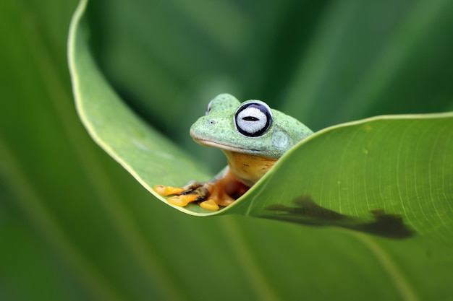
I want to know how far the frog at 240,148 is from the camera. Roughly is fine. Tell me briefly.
16 centimetres from the camera.
